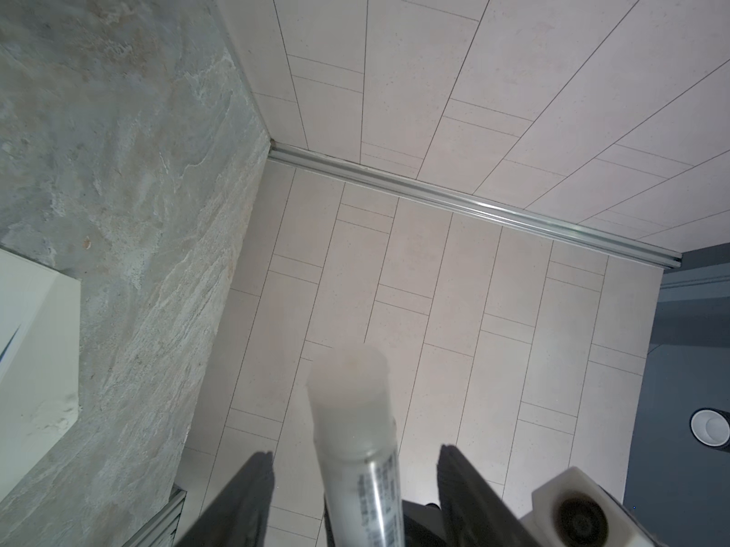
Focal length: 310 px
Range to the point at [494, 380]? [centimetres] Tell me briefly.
69.1 centimetres, roughly.
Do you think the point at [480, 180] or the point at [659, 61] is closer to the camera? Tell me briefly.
The point at [659, 61] is the nearer one.
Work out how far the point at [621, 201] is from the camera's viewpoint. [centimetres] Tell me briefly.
Somewhere near 59.8 centimetres.
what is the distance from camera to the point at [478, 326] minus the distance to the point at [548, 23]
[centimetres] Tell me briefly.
Approximately 35.7 centimetres.
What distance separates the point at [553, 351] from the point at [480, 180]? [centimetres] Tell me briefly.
~40.3 centimetres
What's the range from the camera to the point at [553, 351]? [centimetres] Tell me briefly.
It's 70.9 centimetres away.
